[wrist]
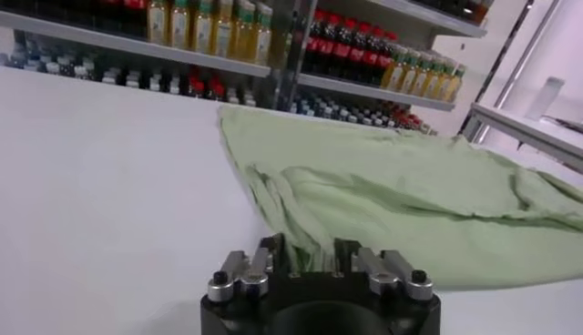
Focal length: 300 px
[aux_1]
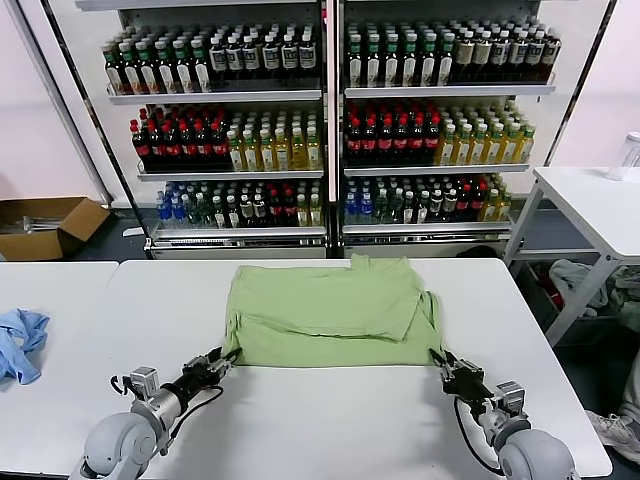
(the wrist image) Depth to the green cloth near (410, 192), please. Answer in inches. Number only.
13.9

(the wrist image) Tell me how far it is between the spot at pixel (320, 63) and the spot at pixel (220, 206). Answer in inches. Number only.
42.9

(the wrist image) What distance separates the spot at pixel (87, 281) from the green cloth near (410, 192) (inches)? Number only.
12.5

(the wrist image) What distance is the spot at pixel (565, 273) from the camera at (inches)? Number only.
11.3

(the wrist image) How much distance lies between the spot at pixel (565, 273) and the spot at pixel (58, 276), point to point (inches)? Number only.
16.3

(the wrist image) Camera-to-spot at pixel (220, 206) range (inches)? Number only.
9.9

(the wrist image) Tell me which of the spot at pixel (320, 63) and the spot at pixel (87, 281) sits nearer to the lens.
spot at pixel (87, 281)

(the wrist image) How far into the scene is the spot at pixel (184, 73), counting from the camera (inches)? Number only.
48.4

